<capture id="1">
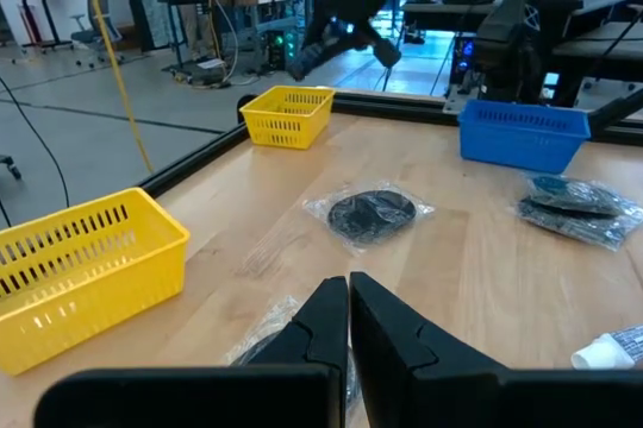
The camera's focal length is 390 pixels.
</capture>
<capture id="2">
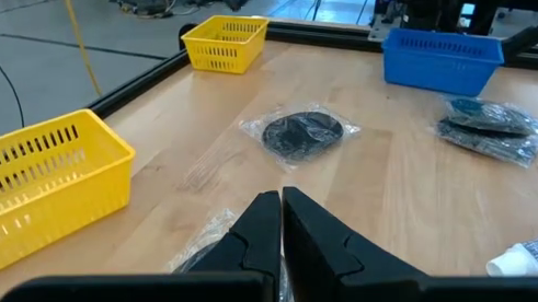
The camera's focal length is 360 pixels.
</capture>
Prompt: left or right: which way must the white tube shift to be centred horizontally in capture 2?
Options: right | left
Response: left

